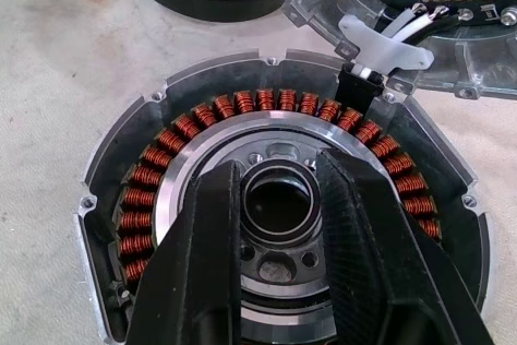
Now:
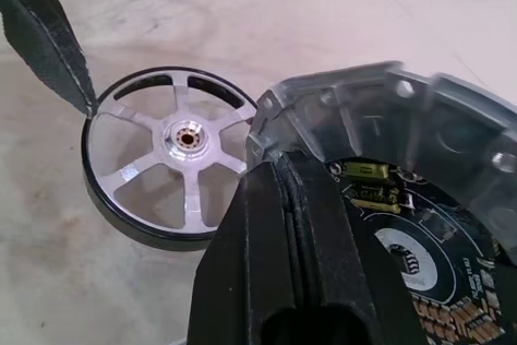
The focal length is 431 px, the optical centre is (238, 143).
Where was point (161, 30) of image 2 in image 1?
out of view
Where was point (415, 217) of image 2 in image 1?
out of view
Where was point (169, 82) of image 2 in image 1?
out of view
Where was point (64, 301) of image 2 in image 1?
[95, 59]
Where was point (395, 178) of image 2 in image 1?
out of view
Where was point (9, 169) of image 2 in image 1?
out of view
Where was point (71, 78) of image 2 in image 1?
out of view
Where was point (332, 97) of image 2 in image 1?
out of view
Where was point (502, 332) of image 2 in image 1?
out of view
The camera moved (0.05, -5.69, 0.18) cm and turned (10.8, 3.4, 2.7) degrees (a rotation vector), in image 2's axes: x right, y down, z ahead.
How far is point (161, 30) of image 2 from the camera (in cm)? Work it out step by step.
Match in image 1: out of view, so can't triangulate
Depth by eye ≈ 28.4 cm
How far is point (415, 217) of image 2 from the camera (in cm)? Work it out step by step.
Match in image 1: out of view, so can't triangulate
Depth by eye ≈ 8.8 cm
